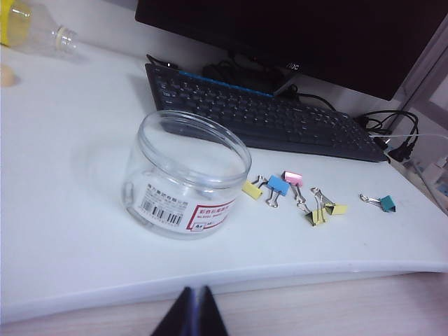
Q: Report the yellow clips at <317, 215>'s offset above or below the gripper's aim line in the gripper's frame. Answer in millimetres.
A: 142 mm down
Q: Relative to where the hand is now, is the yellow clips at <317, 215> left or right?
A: right
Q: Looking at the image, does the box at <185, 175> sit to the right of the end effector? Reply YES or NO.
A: NO
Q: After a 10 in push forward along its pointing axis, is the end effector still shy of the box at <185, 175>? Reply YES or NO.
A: NO
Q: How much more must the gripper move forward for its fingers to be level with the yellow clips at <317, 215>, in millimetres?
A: around 228 mm
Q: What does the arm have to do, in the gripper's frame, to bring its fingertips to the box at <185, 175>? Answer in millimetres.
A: 24 mm left / 34 mm down / 129 mm forward
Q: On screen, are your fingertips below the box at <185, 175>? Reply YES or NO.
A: YES
